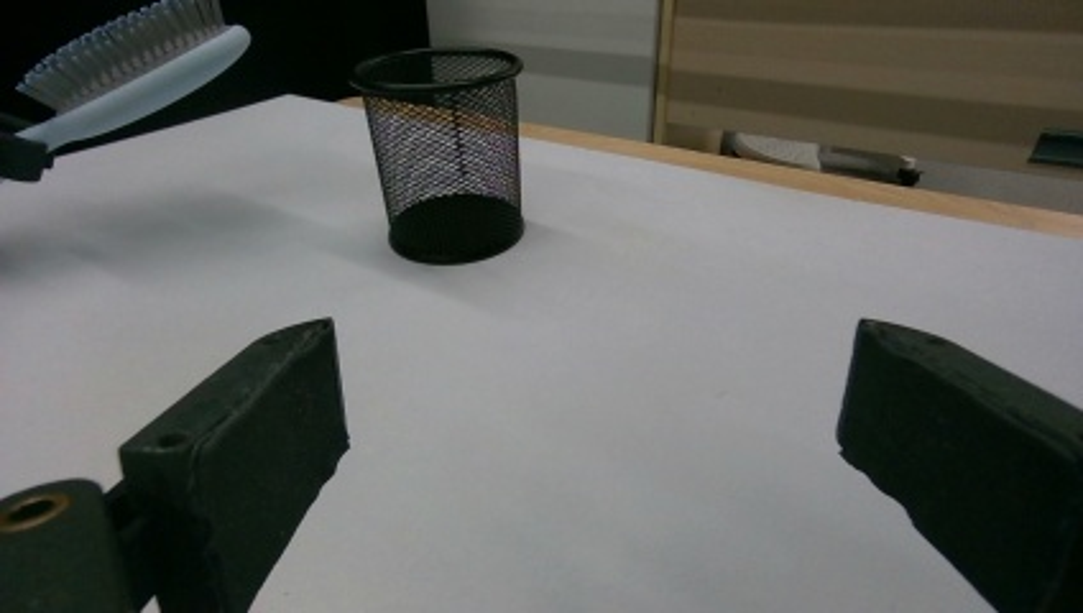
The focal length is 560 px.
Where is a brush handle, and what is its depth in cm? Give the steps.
Position in the image: (177, 77)
Opposite edges: (46, 142), (249, 40)
Size in pixels = √((249 - 46)² + (142 - 40)²) = 227 px
Actual size ≈ 12.0 cm
Depth = focal length · actual size / size in pixels = 560 · 12.0 / 227 = 29.6 cm
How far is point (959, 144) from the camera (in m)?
1.157
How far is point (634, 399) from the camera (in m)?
0.219
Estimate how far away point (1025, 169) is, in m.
1.115
